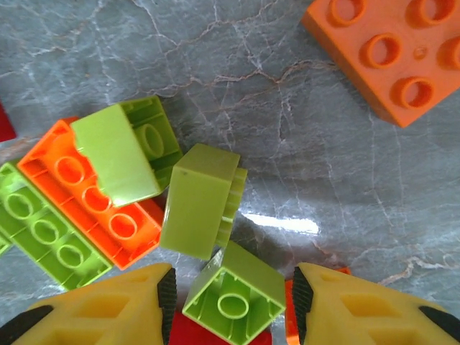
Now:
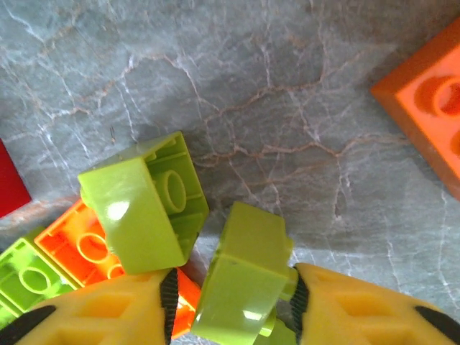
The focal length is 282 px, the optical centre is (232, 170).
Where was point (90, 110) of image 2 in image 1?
[66, 48]
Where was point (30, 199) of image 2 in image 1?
[15, 135]
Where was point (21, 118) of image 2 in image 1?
[6, 57]
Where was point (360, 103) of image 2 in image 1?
[293, 33]
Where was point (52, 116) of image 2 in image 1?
[33, 54]
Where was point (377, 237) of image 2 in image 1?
[318, 159]
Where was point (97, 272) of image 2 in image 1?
[74, 198]
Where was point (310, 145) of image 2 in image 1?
[254, 73]
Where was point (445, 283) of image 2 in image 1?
[380, 201]
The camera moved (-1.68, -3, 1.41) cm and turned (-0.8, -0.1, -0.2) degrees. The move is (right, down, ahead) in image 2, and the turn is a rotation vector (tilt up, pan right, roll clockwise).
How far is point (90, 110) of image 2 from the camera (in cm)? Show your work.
In image 1: (66, 48)
Lens distortion: small
Corrected for the turn = (66, 48) rotated by (0.8, 0.1, 0.2) degrees = (66, 43)
Disparity in y = 43 - 110 = -67 px
Pixels from centre = 43 - 170 = -127 px
Depth = (focal length * move down - pixels from centre * move ahead) / disparity = (282 * (-3) - (-127) * 1.41) / (-67) = (-846 - (-179.07)) / (-67) = -666.93 / (-67) = 10.0 cm
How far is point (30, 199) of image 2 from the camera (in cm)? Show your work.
In image 1: (15, 135)
Lens distortion: small
Corrected for the turn = (15, 135) rotated by (0.8, 0.1, 0.2) degrees = (16, 130)
Disparity in y = 130 - 199 = -69 px
Pixels from centre = 130 - 170 = -40 px
Depth = (focal length * move down - pixels from centre * move ahead) / disparity = (282 * (-3) - (-40) * 1.41) / (-69) = (-846 - (-56.4)) / (-69) = -789.6 / (-69) = 11.4 cm
